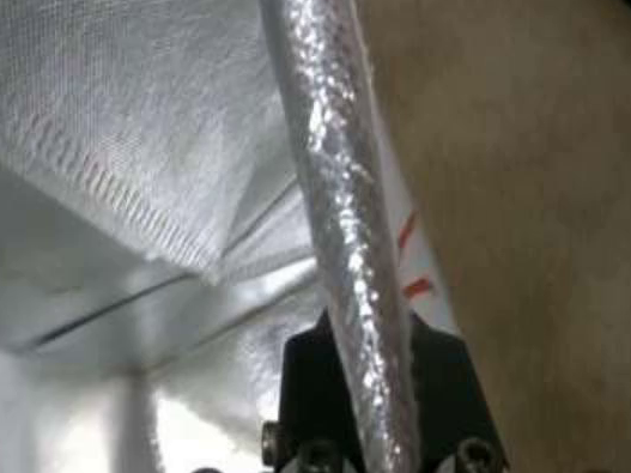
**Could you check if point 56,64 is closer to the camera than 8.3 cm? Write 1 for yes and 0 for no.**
0

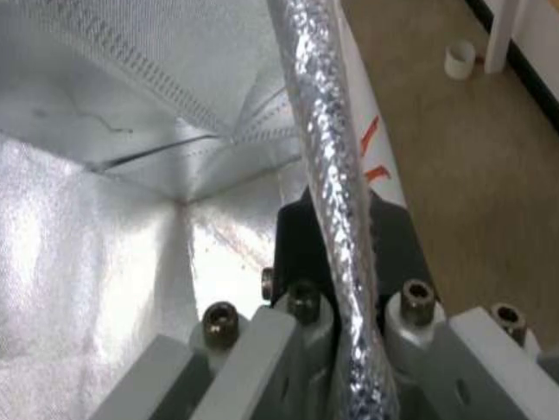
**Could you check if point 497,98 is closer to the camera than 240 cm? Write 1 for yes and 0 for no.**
1

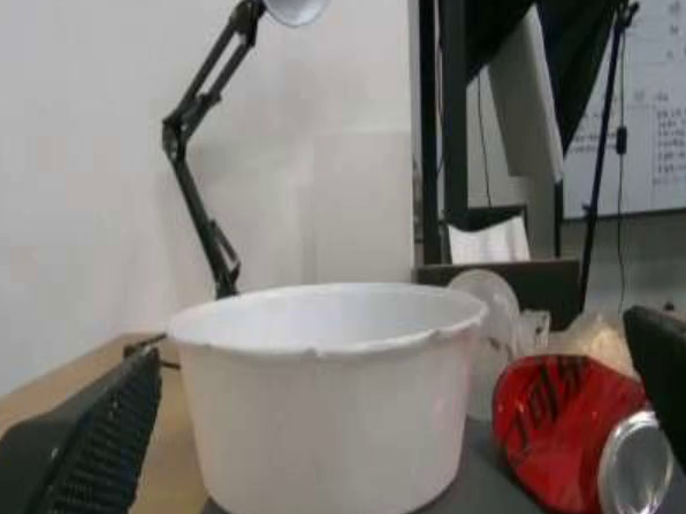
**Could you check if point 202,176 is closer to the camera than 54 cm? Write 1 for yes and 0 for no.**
0

